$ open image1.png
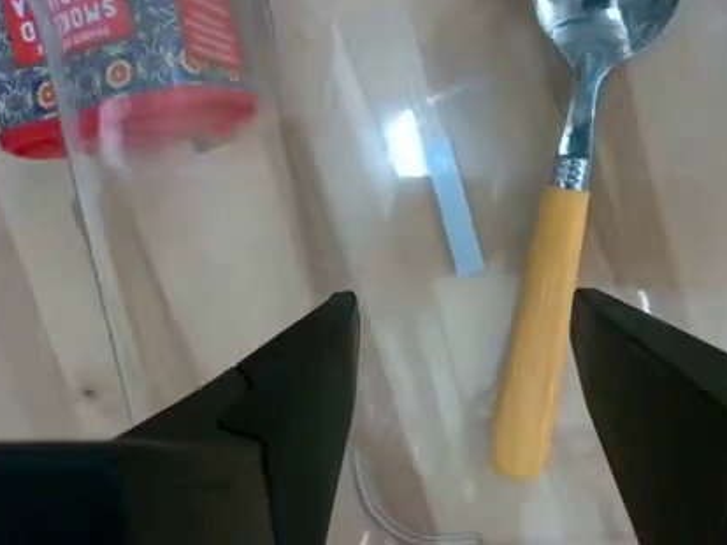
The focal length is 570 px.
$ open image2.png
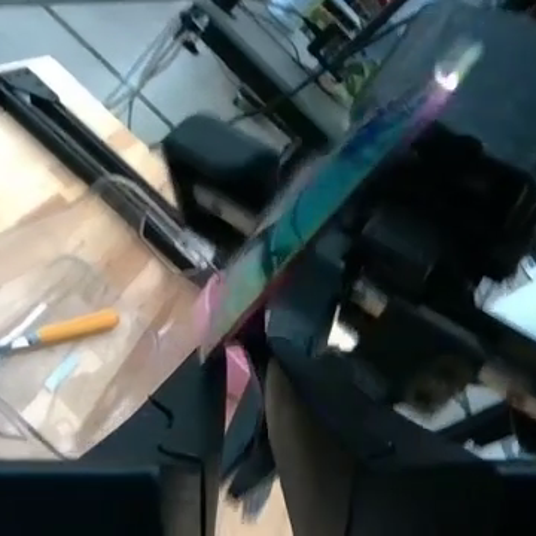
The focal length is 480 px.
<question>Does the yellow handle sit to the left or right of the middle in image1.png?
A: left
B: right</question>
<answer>B</answer>
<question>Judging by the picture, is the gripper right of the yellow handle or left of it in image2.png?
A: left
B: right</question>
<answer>B</answer>
